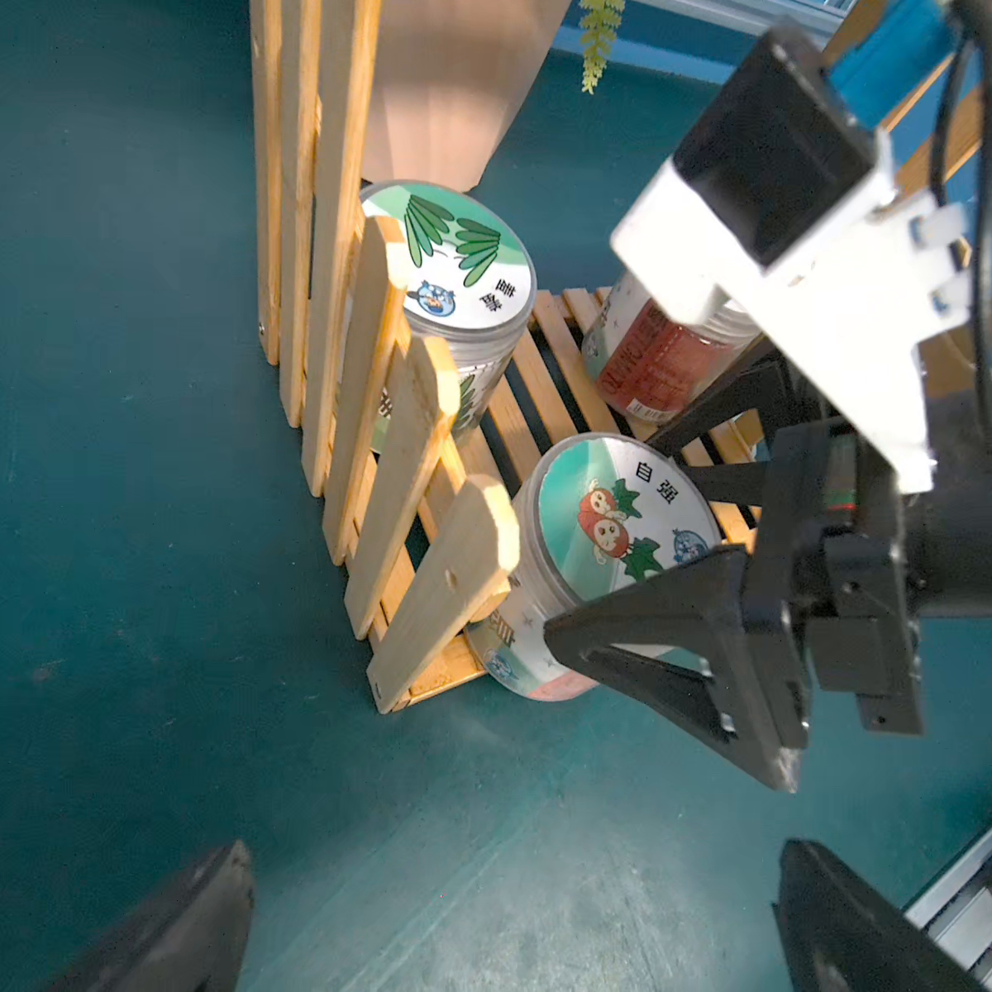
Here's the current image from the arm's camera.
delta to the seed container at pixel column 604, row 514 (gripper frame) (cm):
right: 3.2, up: 0.7, forward: 11.4
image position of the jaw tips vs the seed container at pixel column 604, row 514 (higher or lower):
lower
